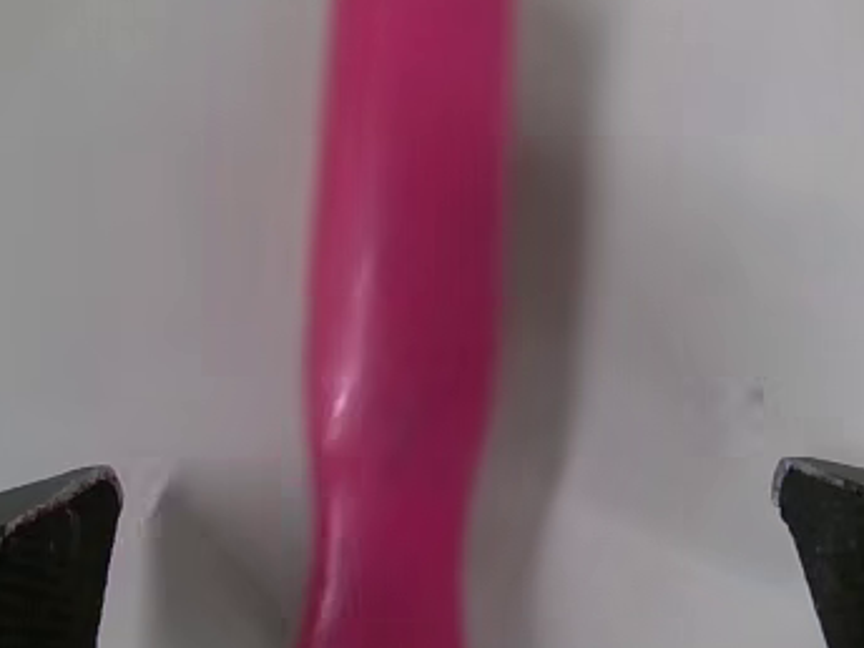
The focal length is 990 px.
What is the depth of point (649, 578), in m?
0.10
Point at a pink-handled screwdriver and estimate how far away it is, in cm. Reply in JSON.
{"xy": [400, 270], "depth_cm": 9.4}
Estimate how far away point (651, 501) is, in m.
0.11
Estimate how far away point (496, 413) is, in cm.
10.9
